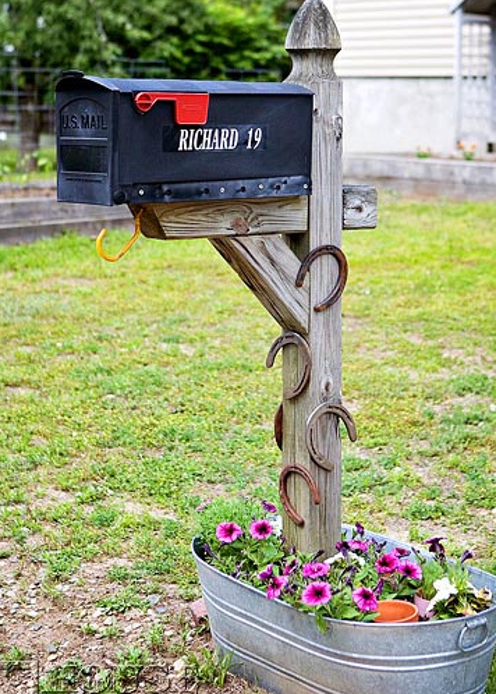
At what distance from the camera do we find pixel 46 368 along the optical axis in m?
6.23

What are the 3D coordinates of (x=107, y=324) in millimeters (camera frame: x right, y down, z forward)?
(-886, -145, 7225)

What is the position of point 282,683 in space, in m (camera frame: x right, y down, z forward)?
(0.09, 0.86, 2.93)

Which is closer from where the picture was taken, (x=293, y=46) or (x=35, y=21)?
(x=293, y=46)

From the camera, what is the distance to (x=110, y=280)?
8537 mm

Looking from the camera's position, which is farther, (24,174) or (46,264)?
(24,174)

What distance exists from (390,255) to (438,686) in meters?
6.77

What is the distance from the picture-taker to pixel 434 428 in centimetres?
521

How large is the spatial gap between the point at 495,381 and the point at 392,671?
11.1 ft

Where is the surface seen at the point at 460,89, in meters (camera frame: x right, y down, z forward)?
(2.67, -3.23, 14.33)

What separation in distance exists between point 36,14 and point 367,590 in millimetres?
14256

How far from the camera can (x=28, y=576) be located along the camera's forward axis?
3.78 m

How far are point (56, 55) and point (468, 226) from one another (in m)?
7.63

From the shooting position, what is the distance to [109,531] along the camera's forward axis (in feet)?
13.4

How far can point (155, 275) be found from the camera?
8725 millimetres

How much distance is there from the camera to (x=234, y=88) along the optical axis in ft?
8.90

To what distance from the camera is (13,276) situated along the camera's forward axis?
8.74m

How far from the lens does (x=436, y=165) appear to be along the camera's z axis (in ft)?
41.6

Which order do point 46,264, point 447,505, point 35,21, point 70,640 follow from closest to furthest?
point 70,640
point 447,505
point 46,264
point 35,21

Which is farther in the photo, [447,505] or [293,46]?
[447,505]

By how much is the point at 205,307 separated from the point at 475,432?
2927mm

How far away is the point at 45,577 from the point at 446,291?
482 cm

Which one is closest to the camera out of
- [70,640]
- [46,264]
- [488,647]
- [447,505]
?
[488,647]
